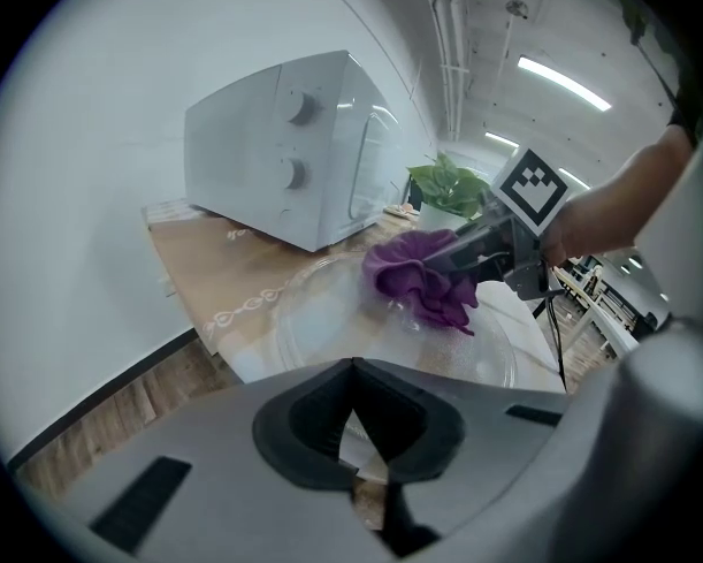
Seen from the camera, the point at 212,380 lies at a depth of 633 mm.
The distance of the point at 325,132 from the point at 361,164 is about 92 mm.
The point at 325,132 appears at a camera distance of 145 mm.
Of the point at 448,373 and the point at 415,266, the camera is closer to the point at 448,373.
